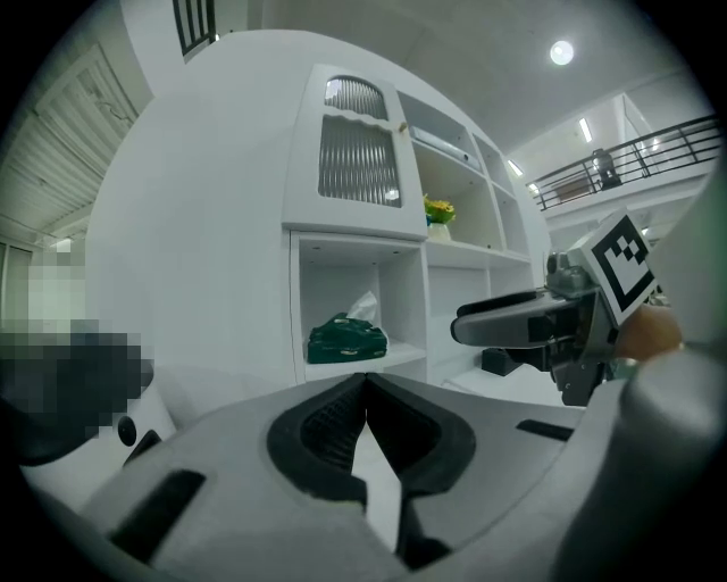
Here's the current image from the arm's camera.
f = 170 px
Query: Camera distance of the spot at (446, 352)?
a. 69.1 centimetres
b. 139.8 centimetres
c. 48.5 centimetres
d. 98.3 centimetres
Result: a
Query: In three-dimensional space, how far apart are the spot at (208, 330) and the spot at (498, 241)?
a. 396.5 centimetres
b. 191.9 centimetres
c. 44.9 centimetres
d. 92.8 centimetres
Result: d
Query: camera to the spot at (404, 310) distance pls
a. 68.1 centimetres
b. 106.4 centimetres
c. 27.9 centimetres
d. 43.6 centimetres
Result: d
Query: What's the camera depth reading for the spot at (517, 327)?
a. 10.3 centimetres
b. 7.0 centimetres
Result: a
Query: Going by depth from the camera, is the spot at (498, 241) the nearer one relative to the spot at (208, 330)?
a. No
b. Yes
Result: a
